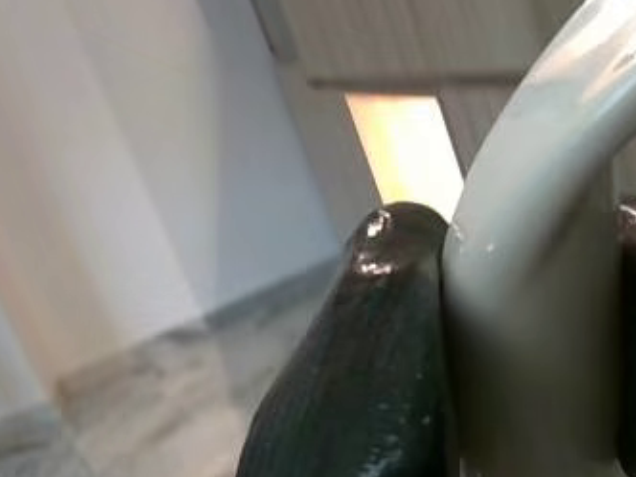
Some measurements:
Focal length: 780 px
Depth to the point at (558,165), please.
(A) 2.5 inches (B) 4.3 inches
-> A
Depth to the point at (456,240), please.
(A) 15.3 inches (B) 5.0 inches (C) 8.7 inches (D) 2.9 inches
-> D
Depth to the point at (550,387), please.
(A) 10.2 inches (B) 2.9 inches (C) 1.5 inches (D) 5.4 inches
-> B
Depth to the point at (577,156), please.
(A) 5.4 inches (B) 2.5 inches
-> B
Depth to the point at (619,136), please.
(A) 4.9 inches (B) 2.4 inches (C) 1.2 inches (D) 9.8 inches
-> B
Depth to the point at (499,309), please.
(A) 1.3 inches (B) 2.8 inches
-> B
